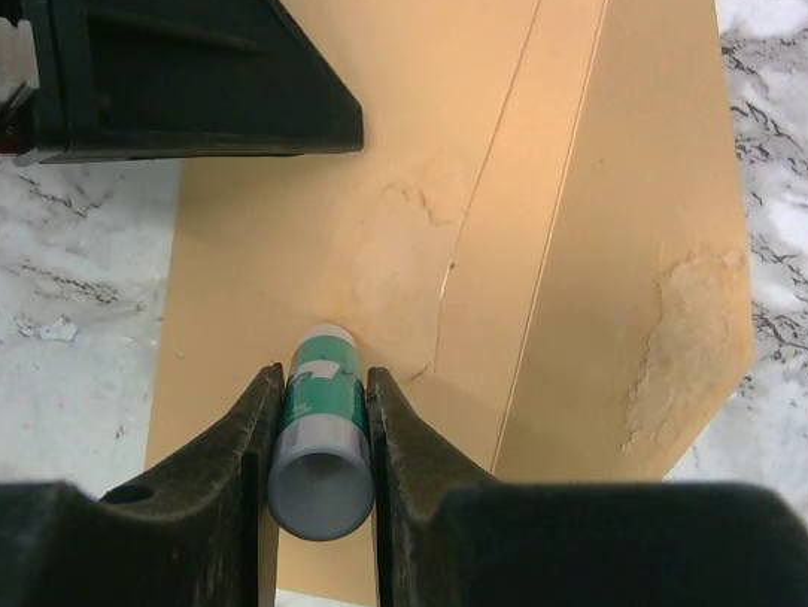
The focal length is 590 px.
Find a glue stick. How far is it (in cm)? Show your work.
Pixel: (319, 476)
Endpoints: (279, 432), (367, 432)
Apparent size = 367 - 279 = 88 px
True size ≈ 1.7 cm
Depth = focal length · true size / apparent size = 590 · 1.7 / 88 = 11.4 cm
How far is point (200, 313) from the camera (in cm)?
18.1
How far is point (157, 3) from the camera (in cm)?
11.8
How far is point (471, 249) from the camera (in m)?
0.173
